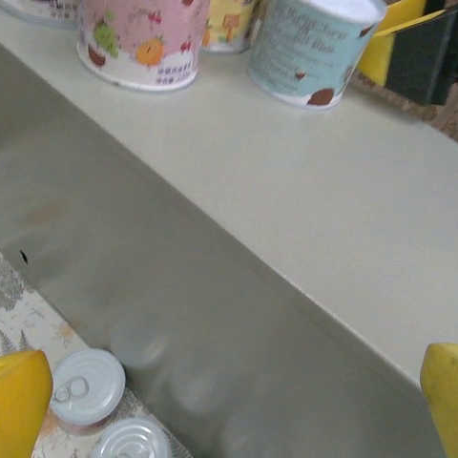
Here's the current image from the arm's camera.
- To put the pink-labelled can @ (136, 43) dead centre, is aiming the camera a bit more to the left the correct fix?
= yes
- Would at least one of these be false in the camera view: 'the pink-labelled can @ (136, 43) is right of the gripper', 'the gripper is left of the pink-labelled can @ (136, 43)'?
= yes
